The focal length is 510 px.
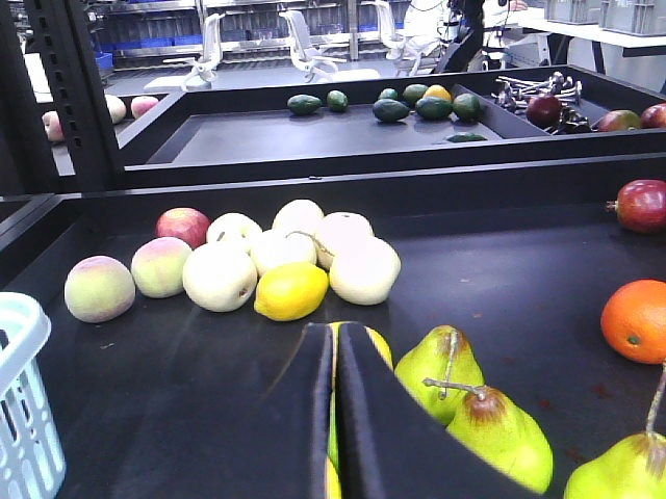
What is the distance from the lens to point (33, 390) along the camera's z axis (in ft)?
1.213

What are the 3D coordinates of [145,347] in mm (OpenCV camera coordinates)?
(-206, 126, 578)

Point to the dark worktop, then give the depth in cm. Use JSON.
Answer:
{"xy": [500, 281], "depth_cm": 65.2}

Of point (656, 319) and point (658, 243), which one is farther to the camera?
point (658, 243)

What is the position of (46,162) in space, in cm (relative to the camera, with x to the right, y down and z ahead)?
(-49.1, -12.7, 90.1)

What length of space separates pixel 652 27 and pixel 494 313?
6.796 ft

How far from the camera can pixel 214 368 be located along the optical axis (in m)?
0.538

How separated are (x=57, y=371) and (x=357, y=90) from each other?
1.248 m

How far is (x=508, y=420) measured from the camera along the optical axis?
1.153 ft

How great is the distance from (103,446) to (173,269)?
241mm

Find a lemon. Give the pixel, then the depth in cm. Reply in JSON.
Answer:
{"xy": [291, 291], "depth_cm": 57.7}

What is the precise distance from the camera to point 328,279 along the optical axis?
2.026ft

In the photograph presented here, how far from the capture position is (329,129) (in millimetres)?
1365

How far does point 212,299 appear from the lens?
601mm

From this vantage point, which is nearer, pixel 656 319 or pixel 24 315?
pixel 24 315

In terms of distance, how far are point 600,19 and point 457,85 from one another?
1.314 metres

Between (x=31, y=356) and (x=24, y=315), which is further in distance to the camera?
(x=24, y=315)

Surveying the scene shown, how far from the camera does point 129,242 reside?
0.828 meters

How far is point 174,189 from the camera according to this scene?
82.7 cm
